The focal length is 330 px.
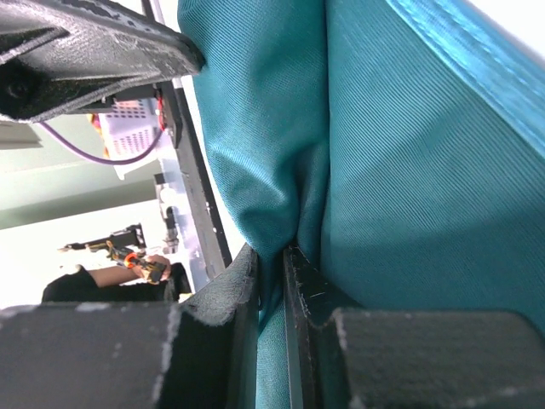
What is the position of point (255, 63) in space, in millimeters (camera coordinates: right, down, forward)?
(-5, -46, 109)

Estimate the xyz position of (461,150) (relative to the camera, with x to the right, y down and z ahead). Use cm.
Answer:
(4.7, -1.3, 8.2)

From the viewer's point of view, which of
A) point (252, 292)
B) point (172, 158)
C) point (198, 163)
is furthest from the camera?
point (172, 158)

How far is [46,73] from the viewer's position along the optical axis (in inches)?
4.96

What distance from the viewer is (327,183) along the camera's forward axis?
0.136 metres

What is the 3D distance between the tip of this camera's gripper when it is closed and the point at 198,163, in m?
0.245

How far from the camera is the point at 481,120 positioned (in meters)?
0.075

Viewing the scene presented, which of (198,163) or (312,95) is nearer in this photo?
(312,95)

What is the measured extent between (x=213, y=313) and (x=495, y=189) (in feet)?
0.230

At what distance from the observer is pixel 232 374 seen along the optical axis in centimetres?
6.1

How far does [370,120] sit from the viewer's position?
0.105 m

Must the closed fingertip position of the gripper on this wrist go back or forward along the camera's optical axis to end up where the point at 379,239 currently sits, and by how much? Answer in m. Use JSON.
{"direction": "back", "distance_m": 0.036}

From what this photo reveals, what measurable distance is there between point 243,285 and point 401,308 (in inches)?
2.21

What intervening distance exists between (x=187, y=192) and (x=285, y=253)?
1.168 feet

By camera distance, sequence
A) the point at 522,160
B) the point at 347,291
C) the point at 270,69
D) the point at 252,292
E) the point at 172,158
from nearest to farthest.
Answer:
the point at 522,160 < the point at 252,292 < the point at 270,69 < the point at 347,291 < the point at 172,158

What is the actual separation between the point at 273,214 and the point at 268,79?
0.051 metres

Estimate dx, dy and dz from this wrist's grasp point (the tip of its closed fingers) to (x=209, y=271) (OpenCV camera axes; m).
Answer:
(-0.081, 0.071, 0.289)

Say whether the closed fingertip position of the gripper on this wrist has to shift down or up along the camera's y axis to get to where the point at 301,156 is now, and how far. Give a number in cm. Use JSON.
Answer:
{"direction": "up", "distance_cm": 3.6}

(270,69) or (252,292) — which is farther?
(270,69)

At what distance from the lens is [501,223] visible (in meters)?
0.077

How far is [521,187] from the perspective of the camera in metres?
0.071

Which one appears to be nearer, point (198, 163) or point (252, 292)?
point (252, 292)

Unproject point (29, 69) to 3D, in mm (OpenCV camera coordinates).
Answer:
(-90, -50, 124)

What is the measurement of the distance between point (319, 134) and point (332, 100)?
14mm

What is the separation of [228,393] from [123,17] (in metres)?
0.108

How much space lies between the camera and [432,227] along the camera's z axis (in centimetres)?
9.5

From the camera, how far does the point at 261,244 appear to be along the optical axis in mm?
133
